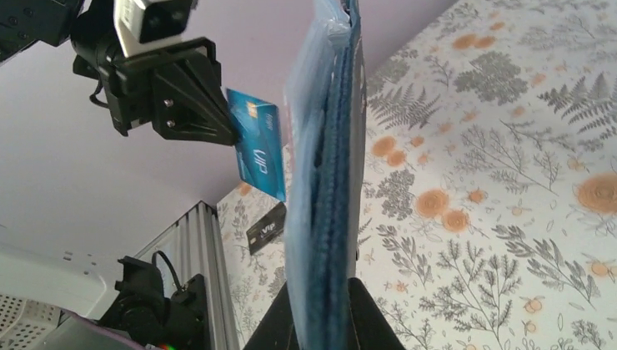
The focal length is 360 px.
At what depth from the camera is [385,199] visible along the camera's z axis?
0.489 m

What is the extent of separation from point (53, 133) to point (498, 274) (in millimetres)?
722

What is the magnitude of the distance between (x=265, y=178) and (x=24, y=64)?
54.3 centimetres

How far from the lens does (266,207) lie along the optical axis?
645 mm

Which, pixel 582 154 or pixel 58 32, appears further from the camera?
pixel 582 154

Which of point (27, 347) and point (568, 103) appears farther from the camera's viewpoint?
point (27, 347)

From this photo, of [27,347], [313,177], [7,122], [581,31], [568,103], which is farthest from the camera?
[27,347]

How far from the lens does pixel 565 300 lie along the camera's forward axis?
29.8cm

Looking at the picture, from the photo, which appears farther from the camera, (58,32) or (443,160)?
(443,160)

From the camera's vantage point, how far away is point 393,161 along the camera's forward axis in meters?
0.525

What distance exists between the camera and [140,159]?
0.711 meters

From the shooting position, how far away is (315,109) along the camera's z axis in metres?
0.072

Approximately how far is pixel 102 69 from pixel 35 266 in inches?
10.33

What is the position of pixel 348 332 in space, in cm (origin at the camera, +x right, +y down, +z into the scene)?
(0.8, 3.0, 6.8)

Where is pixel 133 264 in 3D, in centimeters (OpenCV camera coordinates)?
(-23.5, 12.0, 49.0)

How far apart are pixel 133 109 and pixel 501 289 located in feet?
1.205

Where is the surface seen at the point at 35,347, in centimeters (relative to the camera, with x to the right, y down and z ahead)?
(-61.3, 38.8, 82.5)

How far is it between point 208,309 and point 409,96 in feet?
1.543

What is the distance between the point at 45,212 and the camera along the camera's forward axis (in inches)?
28.01

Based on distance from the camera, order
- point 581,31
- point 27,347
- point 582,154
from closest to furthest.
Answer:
1. point 582,154
2. point 581,31
3. point 27,347

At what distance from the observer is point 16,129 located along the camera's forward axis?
622 millimetres

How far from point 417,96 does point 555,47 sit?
0.199 meters

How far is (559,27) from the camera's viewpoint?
19.27 inches
